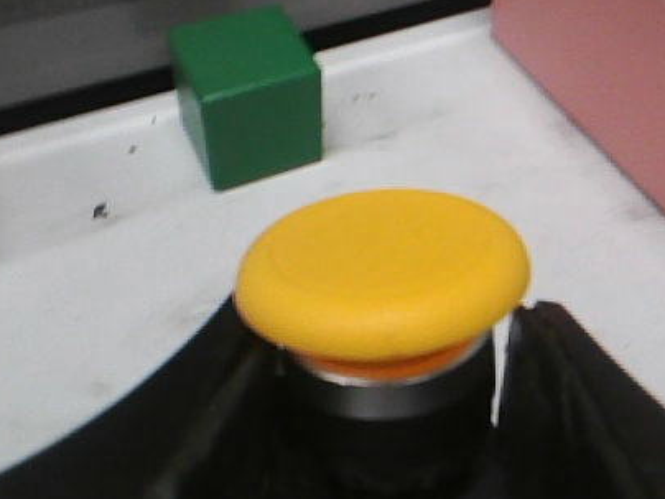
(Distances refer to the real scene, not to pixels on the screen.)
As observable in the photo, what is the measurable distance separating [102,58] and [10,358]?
0.133 metres

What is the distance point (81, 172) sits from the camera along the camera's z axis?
13.57 inches

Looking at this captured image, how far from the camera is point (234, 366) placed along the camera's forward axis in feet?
0.317

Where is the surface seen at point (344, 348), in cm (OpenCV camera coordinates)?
(0.2, 1.1, 9.5)

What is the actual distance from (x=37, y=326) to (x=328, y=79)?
0.169 m

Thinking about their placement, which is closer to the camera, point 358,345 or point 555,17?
point 358,345

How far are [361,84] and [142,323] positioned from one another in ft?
0.510

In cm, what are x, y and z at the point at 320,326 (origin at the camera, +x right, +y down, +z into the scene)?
(-0.1, 0.9, 9.6)

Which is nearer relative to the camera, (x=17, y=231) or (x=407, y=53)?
(x=17, y=231)

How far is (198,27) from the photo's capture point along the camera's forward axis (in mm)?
324

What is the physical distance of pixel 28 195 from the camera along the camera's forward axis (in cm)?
33.6

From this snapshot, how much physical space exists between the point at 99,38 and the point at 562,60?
0.199 metres

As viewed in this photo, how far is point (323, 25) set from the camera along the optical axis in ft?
1.276

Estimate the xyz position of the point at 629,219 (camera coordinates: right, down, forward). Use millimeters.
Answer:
(122, -12, 324)

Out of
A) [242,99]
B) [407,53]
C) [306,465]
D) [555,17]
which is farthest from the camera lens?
[407,53]

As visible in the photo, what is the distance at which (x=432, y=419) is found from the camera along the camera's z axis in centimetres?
10.2

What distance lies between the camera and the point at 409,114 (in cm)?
36.7

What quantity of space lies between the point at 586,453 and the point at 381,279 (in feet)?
0.102

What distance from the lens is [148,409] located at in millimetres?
86

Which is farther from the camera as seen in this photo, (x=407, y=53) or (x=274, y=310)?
(x=407, y=53)

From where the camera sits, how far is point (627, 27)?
11.63 inches

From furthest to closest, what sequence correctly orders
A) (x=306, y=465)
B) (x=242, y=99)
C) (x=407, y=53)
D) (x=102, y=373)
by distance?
(x=407, y=53)
(x=242, y=99)
(x=102, y=373)
(x=306, y=465)
